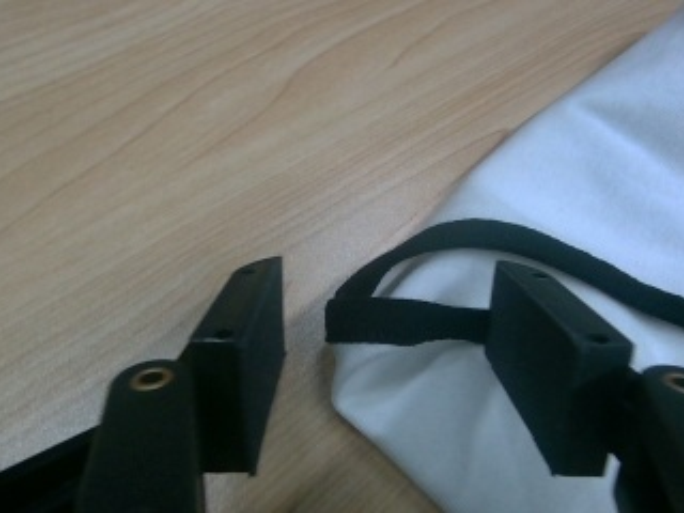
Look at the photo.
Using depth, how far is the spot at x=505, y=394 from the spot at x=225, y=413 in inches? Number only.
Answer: 2.0
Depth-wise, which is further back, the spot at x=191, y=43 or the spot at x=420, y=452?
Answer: spot at x=191, y=43
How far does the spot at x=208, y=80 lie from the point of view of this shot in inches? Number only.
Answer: 6.1
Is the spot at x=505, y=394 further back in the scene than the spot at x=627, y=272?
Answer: no
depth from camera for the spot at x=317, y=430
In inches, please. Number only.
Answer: 3.9
